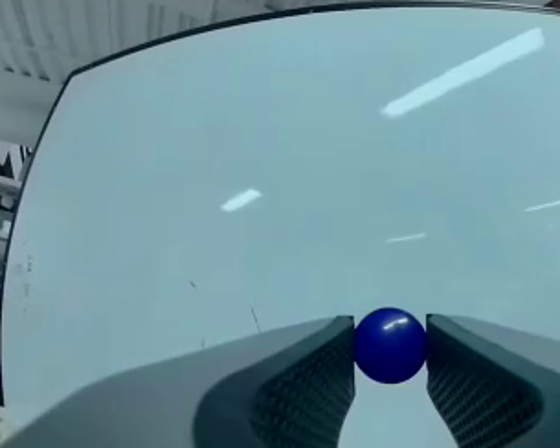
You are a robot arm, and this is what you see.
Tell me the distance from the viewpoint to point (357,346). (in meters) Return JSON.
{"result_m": 0.104}
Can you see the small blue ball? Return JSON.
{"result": true}
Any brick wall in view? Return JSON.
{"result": false}
